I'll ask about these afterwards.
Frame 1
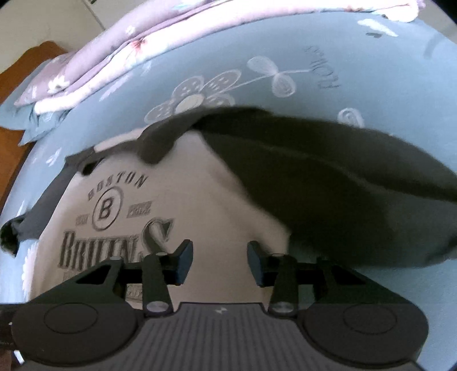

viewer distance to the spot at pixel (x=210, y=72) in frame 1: 34.4cm
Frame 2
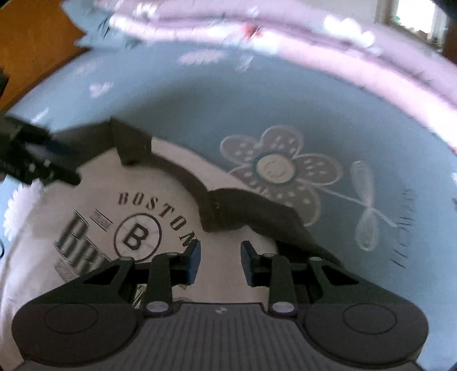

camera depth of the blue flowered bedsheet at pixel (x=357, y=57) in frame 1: 22.4cm
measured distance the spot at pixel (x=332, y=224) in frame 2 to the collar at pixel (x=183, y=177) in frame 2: 18.5cm
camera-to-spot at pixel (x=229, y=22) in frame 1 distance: 45.6cm
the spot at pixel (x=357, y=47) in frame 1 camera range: 23.8cm
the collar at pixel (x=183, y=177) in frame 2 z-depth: 25.7cm
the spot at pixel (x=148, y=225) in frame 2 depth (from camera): 23.4cm
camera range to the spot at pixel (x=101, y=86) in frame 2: 47.9cm
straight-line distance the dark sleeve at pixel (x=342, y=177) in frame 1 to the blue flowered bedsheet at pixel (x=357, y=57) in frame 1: 25.7cm
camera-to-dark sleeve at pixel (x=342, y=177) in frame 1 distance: 12.5cm
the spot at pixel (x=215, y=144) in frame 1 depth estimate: 19.9cm
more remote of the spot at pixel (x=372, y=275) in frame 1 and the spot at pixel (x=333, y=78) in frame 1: the spot at pixel (x=333, y=78) in frame 1
